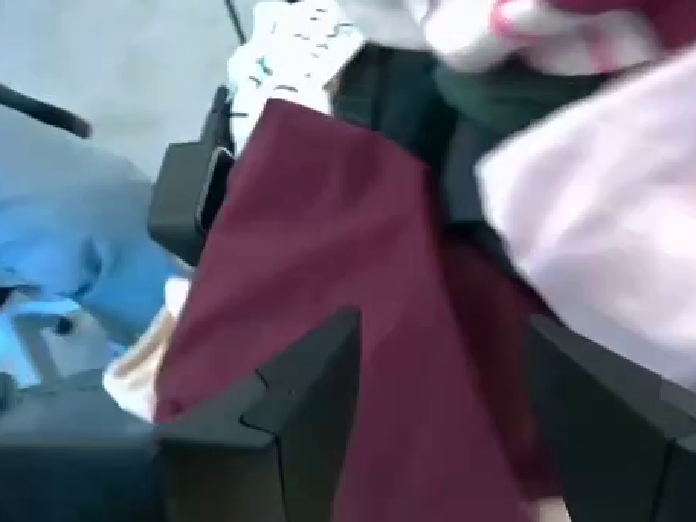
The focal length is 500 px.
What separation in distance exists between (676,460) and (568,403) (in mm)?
26

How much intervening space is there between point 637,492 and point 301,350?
54mm

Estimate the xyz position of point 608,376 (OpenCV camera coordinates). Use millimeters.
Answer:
(39, 17, 70)

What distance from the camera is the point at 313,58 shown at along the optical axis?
226 mm

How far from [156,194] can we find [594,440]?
0.633 feet

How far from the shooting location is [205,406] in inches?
2.68

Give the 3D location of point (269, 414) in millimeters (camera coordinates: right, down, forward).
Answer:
(-10, 20, 64)

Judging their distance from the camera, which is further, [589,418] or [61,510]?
[589,418]

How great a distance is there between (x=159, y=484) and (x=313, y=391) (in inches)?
1.43

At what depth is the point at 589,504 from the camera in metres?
0.074

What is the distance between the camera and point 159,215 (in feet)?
0.690

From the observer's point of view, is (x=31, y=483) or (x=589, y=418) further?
(x=589, y=418)

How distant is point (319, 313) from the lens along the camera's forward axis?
174mm

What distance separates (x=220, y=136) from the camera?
224 mm

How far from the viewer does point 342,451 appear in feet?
0.296

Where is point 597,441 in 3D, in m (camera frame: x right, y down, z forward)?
(0.037, 0.027, 0.071)

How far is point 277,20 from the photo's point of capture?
0.242 metres

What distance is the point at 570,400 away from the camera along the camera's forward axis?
0.078 metres

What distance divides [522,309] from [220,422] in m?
0.136
